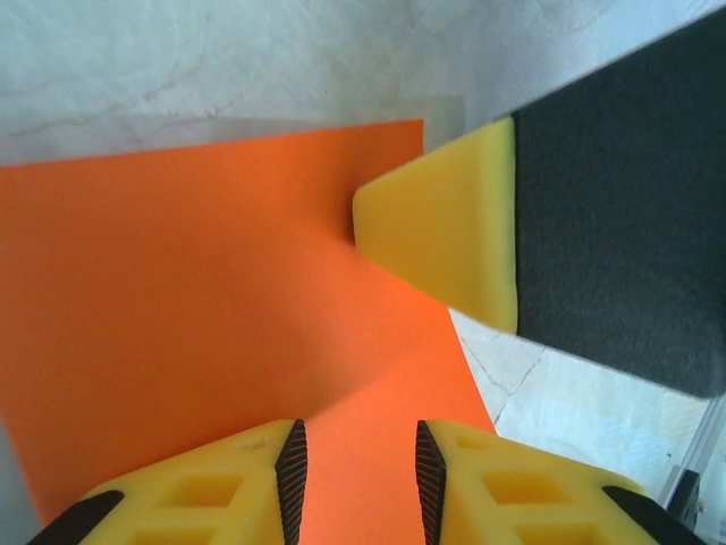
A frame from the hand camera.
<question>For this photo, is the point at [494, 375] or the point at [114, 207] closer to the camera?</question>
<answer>the point at [114, 207]</answer>
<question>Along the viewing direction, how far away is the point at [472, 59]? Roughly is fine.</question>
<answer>12 cm</answer>
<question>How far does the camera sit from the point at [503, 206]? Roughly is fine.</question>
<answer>7 cm</answer>
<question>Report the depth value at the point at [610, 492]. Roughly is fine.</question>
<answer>6 cm</answer>
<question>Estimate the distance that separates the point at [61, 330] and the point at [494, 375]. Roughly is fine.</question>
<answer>13 cm</answer>
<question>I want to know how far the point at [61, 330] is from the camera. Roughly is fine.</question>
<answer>6 cm</answer>
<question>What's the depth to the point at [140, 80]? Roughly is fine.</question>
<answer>7 cm</answer>
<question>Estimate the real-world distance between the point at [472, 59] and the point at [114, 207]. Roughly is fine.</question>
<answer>10 cm</answer>
